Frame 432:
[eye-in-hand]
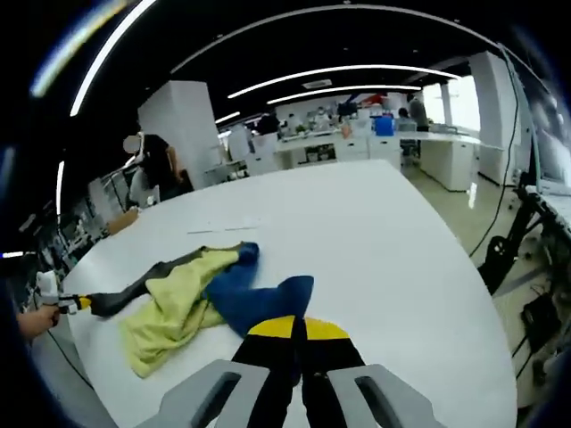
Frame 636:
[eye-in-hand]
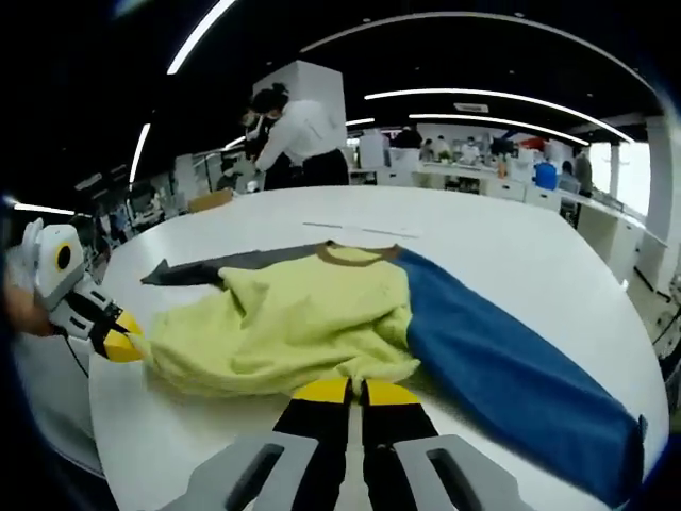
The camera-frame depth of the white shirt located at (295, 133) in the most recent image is 1134 mm.
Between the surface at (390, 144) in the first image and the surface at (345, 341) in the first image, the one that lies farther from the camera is the surface at (390, 144) in the first image.
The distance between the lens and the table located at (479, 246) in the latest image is 362 mm.
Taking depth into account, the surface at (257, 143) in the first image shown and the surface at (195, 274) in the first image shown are 2331 mm apart.
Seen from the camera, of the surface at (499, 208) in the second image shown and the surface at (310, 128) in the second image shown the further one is the surface at (310, 128) in the second image shown.
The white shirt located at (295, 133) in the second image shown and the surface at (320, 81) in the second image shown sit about 2098 mm from each other.
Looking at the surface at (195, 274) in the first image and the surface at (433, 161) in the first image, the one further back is the surface at (433, 161) in the first image.
